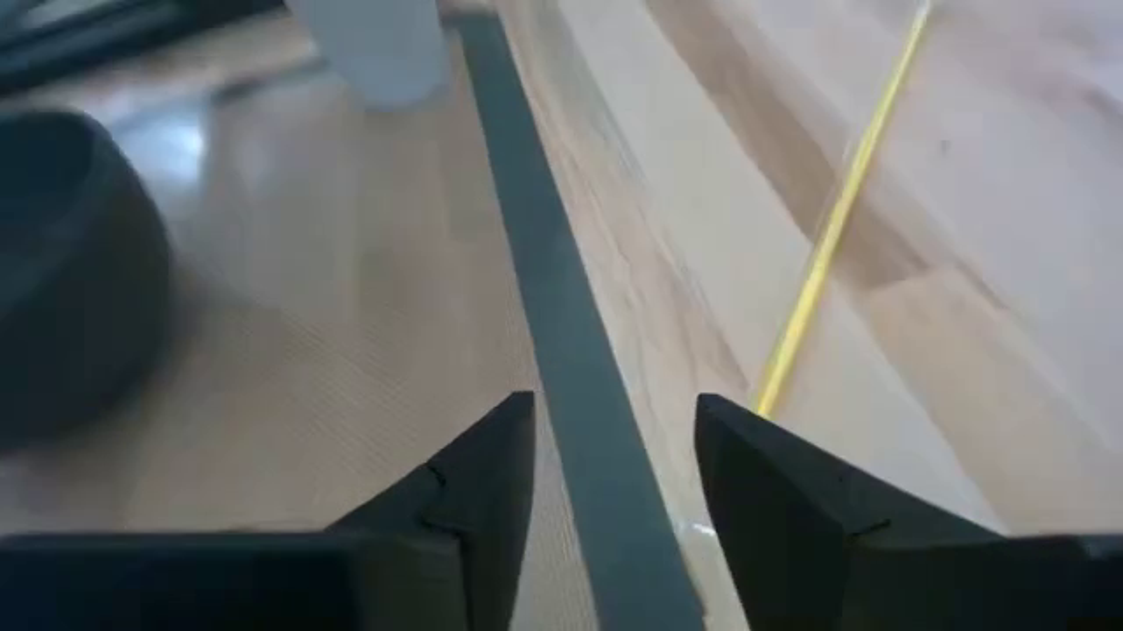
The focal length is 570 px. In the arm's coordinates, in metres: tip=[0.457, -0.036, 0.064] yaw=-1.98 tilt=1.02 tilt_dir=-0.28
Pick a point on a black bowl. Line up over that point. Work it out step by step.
Black bowl: at (83, 237)
Where the gripper would land: (652, 527)
Error right in the picture ≈ -0.169 m
Error up in the picture ≈ 0.079 m
Picture right, in the arm's axes = (cos(yaw), sin(yaw)) = (cos(-1.98), sin(-1.98)) = (-0.398, -0.917)
Picture up, in the arm's axes = (-sin(yaw), cos(yaw)) = (0.917, -0.398)
Move = error right * picture right + error up * picture up = -0.169 * (-0.398, -0.917) + 0.079 * (0.917, -0.398) = (0.140, 0.124) m
Target = tip + move = (0.457, -0.036) + (0.140, 0.124) = (0.597, 0.088) m
Length of the move = sqrt(0.140^2 + 0.124^2) = 0.187 m
Lined up before the move (within 0.02 m)? 0.187 >= 0.02, so no
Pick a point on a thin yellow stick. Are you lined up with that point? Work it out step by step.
Thin yellow stick: at (781, 360)
Where the gripper would land: (652, 527)
Error right in the picture ≈ 0.048 m
Error up in the picture ≈ 0.051 m
Picture right, in the arm's axes = (cos(yaw), sin(yaw)) = (cos(-1.98), sin(-1.98)) = (-0.398, -0.917)
Picture up, in the arm's axes = (-sin(yaw), cos(yaw)) = (0.917, -0.398)
Move = error right * picture right + error up * picture up = 0.048 * (-0.398, -0.917) + 0.051 * (0.917, -0.398) = (0.028, -0.064) m
Target = tip + move = (0.457, -0.036) + (0.028, -0.064) = (0.485, -0.100) m
Length of the move = sqrt(0.028^2 + (-0.064)^2) = 0.070 m
Lined up (within 0.02 m)? 0.070 >= 0.02, so no
